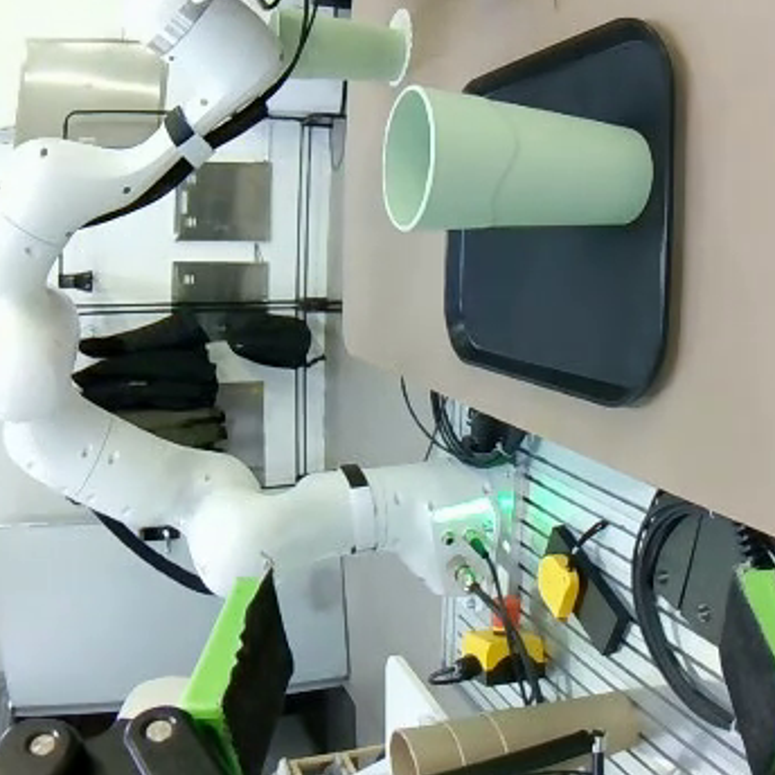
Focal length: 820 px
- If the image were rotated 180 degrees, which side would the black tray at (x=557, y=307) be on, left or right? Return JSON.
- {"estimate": "left"}
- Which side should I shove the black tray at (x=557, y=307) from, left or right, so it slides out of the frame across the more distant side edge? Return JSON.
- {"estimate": "right"}
